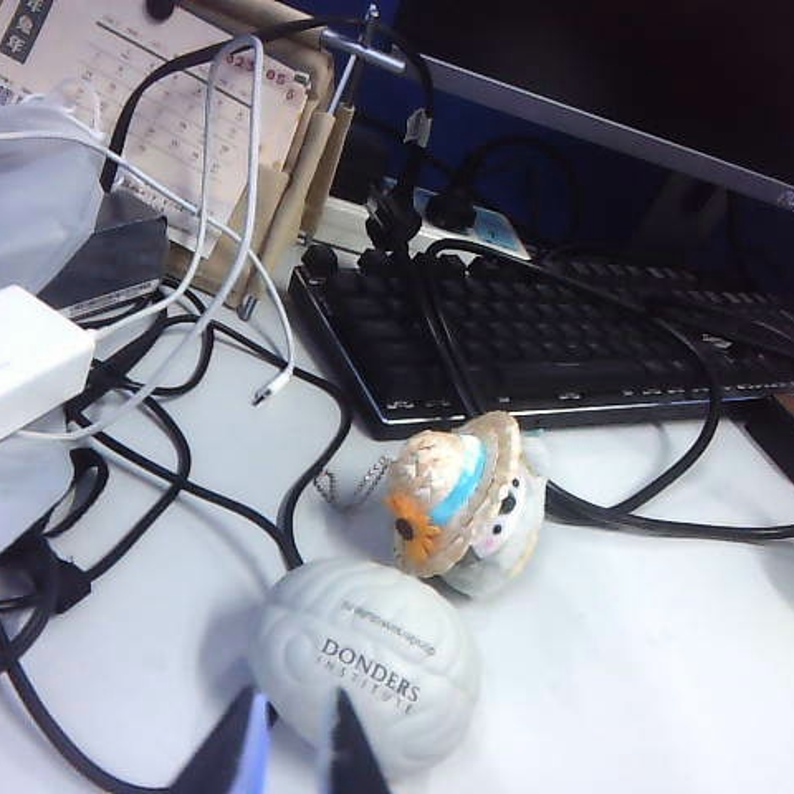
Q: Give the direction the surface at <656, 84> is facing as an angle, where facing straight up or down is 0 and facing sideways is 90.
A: approx. 89°
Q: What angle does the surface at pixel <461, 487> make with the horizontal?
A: approx. 43°
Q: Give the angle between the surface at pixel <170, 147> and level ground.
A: approx. 62°
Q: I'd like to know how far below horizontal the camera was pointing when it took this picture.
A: approx. 32°
